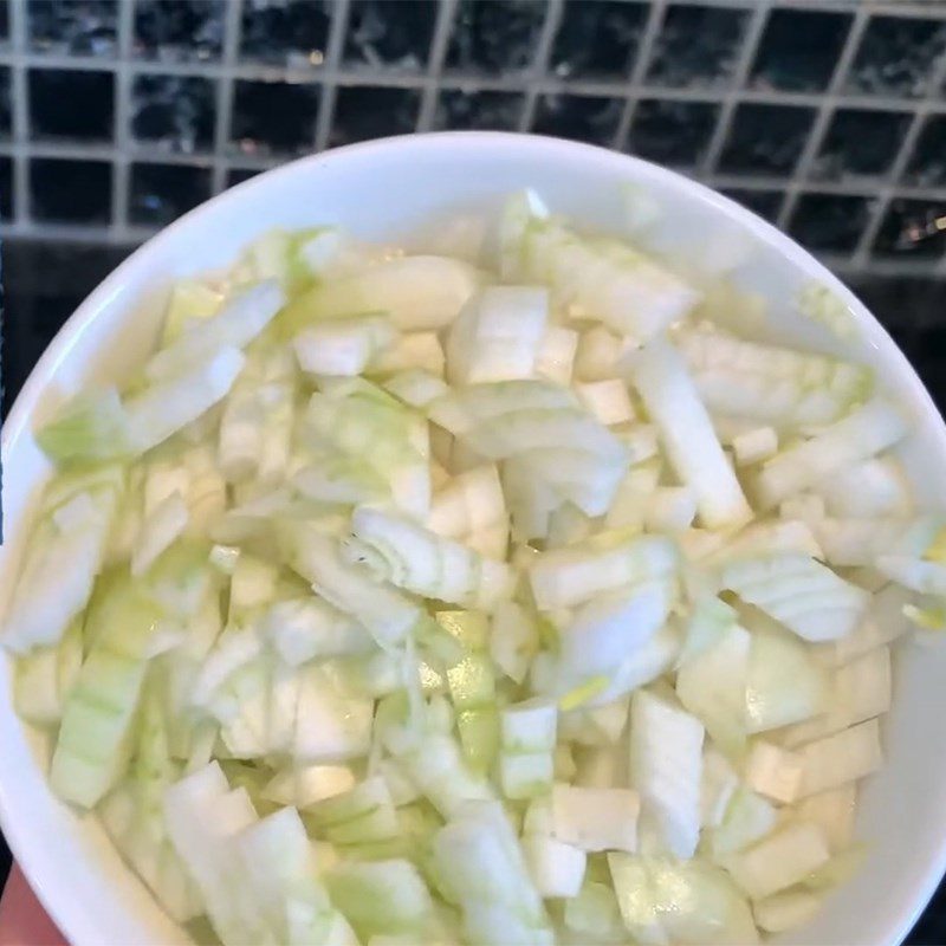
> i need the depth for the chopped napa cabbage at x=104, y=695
425 mm
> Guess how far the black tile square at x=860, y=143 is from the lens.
512 mm
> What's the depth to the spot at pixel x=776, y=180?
517 mm
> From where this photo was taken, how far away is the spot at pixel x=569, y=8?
472 mm
